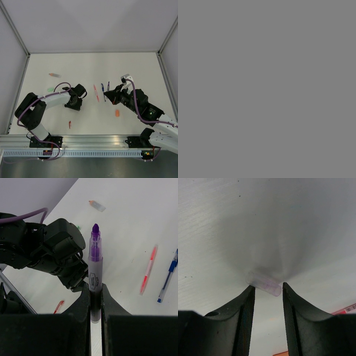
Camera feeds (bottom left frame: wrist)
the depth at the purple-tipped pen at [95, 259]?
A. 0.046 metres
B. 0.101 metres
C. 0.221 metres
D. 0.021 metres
B
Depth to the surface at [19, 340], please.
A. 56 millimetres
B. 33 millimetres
B
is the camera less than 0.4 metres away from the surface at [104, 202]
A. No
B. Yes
A
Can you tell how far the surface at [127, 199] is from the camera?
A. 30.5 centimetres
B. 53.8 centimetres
B
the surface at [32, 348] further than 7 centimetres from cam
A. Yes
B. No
B
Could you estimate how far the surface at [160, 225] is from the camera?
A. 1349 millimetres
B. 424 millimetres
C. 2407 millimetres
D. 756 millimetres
B
